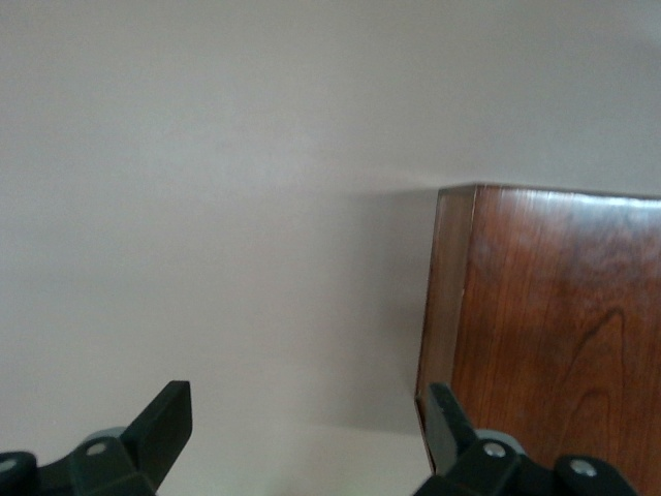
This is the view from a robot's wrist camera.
Input: Along the viewing direction, how far away is the box at (558, 320)?
A. 9.5 inches B. 5.6 inches C. 16.2 inches D. 27.5 inches
Output: C. 16.2 inches
Input: Along the viewing direction, how far away is pixel (101, 450)?
A. 4.1 inches B. 10.6 inches C. 6.6 inches D. 2.5 inches
Output: A. 4.1 inches
Input: Along the viewing direction, how far away is pixel (327, 301)?
A. 11.8 inches B. 25.4 inches
Output: B. 25.4 inches
Input: Along the viewing direction, how far away is pixel (383, 159)?
A. 2.9 inches B. 11.8 inches C. 24.0 inches D. 5.8 inches
Output: C. 24.0 inches
Input: Along the viewing direction, how far away is pixel (579, 81)?
A. 36.9 inches B. 22.5 inches
Output: B. 22.5 inches
Input: Along the viewing direction, how far away is pixel (640, 249)?
A. 8.5 inches B. 15.6 inches C. 28.6 inches D. 52.5 inches
Output: B. 15.6 inches
Input: Pixel (401, 219) — depth?
A. 16.2 inches B. 10.9 inches C. 24.3 inches
Output: C. 24.3 inches
Input: How far is pixel (270, 225) from me, looking through this camera?
A. 40.2 inches B. 15.6 inches C. 25.0 inches
Output: C. 25.0 inches
